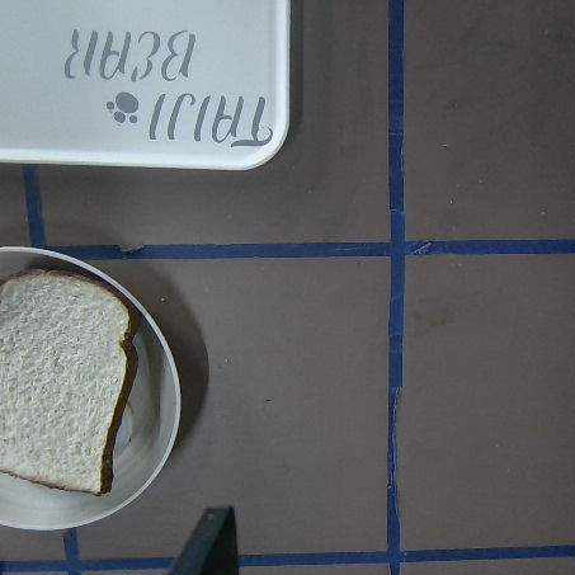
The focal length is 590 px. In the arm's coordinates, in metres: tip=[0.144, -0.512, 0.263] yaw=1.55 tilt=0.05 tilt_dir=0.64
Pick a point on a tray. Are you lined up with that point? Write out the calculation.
Tray: at (141, 83)
Spot straight below the gripper: (375, 338)
Error right in the image ≈ -0.150 m
Error up in the image ≈ 0.175 m
Image right, in the arm's axes = (cos(yaw), sin(yaw)) = (cos(1.55), sin(1.55)) = (0.021, 1.000)
Image up, in the arm's axes = (-sin(yaw), cos(yaw)) = (-1.000, 0.021)
Move = error right * image right + error up * image up = -0.150 * (0.021, 1.000) + 0.175 * (-1.000, 0.021) = (-0.178, -0.146) m
Target = tip + move = (0.144, -0.512) + (-0.178, -0.146) = (-0.034, -0.658) m
Length of the move = sqrt((-0.178)^2 + (-0.146)^2) = 0.230 m
Lined up (within 0.02 m)? 0.230 >= 0.02, so no
